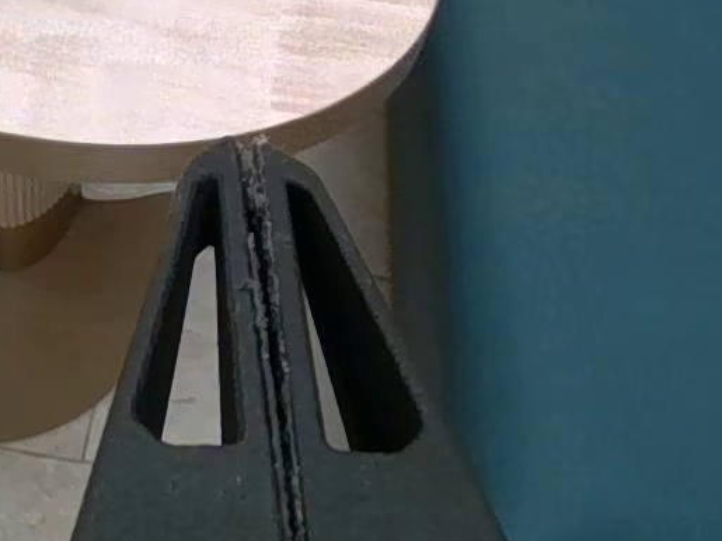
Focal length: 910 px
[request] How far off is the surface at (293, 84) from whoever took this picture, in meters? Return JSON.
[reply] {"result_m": 0.33}
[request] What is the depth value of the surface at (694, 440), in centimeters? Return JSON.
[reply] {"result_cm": 65}
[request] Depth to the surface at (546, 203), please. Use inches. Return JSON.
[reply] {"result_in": 29}
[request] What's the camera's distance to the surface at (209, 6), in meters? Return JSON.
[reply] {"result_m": 0.35}
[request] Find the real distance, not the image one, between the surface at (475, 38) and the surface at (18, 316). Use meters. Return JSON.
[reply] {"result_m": 0.60}
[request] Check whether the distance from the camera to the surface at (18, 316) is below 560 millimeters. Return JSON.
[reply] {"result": false}
